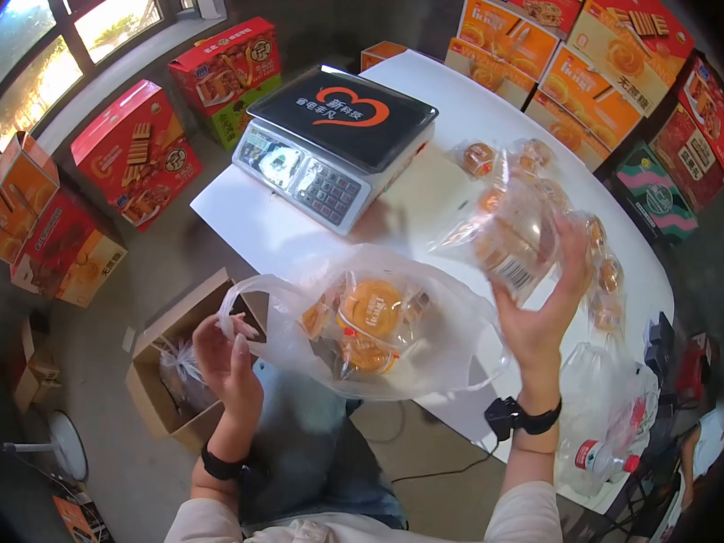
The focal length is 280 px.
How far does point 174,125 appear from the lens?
79.6 centimetres

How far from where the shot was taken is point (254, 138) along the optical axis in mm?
514

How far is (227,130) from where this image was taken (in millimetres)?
1024

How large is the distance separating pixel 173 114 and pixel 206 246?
55.0cm

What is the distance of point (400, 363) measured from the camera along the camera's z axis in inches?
17.66

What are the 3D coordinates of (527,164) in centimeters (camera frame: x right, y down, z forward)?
(38.9, -24.3, 53.1)

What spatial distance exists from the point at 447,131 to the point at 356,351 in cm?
60.1

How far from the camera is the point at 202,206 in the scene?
535 millimetres

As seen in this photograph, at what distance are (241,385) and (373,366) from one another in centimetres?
20.1

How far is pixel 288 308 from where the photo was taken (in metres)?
0.31

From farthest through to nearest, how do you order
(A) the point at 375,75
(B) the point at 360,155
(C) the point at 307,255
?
(A) the point at 375,75, (C) the point at 307,255, (B) the point at 360,155

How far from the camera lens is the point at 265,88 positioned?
1.01 m

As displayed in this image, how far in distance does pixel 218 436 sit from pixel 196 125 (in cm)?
136.4

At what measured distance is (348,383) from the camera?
35.4cm

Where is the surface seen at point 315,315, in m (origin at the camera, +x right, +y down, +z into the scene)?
(-0.064, 0.060, 0.375)

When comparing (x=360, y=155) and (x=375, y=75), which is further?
(x=375, y=75)

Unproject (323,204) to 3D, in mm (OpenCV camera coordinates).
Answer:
(-69, -121, 489)

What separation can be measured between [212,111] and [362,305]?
109.0cm

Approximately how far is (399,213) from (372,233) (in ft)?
0.24

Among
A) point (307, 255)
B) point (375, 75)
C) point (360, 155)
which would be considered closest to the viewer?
point (360, 155)

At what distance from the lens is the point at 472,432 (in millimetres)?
426
